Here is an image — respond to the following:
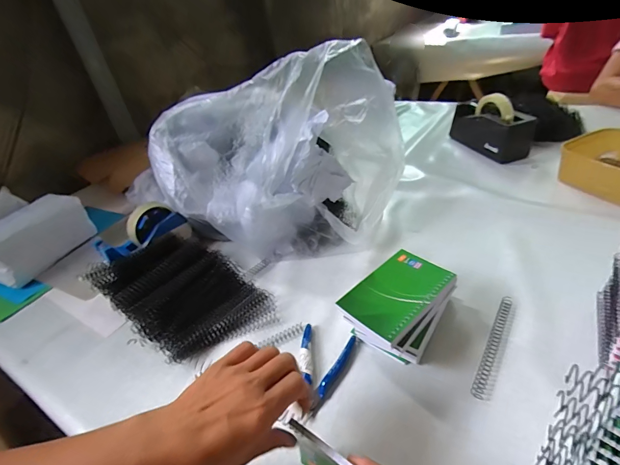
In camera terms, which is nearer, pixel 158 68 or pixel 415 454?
pixel 415 454

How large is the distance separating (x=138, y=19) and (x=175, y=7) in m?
0.17

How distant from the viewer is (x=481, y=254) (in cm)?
55.6

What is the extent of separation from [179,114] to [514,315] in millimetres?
614

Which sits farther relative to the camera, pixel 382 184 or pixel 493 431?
pixel 382 184

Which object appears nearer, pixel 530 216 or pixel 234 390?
pixel 234 390

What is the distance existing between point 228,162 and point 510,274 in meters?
0.48

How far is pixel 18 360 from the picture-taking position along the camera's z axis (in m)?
0.50

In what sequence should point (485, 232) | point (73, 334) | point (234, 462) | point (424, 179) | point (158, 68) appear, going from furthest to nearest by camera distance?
point (158, 68) → point (424, 179) → point (485, 232) → point (73, 334) → point (234, 462)

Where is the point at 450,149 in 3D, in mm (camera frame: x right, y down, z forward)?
(354, -210, 873)

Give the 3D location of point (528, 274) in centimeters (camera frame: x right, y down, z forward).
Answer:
(32.0, 6.2, 50.7)

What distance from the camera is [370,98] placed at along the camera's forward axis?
2.082 ft

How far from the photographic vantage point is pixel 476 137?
0.83m

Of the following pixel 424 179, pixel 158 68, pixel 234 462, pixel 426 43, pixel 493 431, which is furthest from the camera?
pixel 426 43

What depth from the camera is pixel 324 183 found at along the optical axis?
63.8 cm

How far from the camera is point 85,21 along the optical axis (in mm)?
920

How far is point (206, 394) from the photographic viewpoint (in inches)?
10.60

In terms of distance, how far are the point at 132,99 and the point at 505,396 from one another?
1.24m

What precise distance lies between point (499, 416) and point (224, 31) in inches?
58.56

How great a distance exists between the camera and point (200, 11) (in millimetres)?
1265

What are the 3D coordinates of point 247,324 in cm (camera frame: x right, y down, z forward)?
(-9.0, 13.3, 49.9)

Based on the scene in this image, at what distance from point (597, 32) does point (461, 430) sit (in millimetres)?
1930

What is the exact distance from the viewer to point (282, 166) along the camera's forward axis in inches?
20.36
